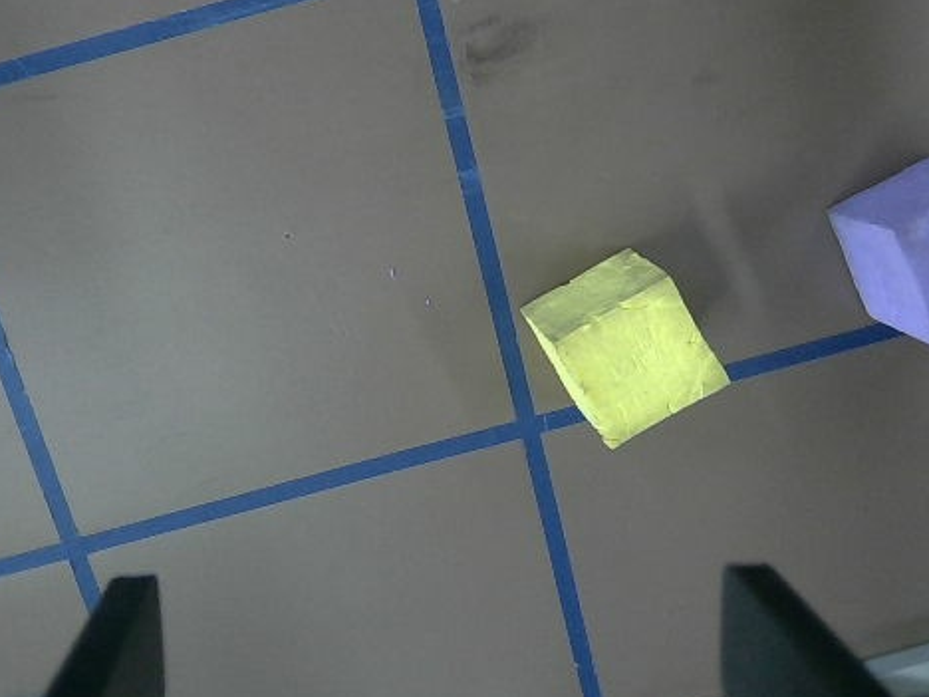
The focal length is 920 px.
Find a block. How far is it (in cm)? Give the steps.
Position in the image: (620, 336)
Edge pixels: (584, 273), (666, 416)
Apparent size = √((666 − 584)² + (416 − 273)²) = 165 px
Real size ≈ 7.7 cm
Distance = focal length × real size / apparent size = 920 × 7.7 / 165 = 42.9 cm
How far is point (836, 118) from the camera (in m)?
0.44
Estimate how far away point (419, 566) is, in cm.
49.0
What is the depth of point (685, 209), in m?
0.45
